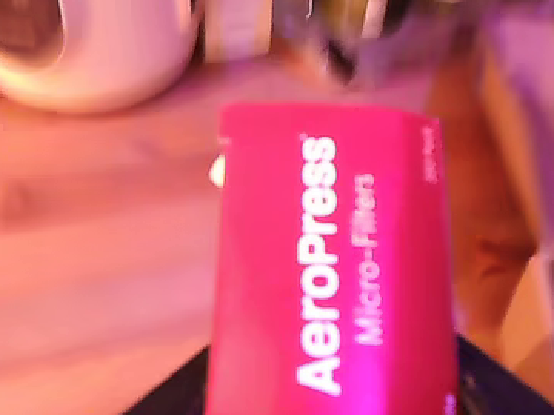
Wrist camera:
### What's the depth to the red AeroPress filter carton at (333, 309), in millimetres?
101 millimetres, roughly.

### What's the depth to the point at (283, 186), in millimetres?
111 millimetres, roughly.

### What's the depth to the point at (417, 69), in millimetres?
518 millimetres, roughly.

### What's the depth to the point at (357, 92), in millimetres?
496 millimetres, roughly.

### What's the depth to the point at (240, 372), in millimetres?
98 millimetres, roughly.

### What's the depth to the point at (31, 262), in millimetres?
385 millimetres, roughly.

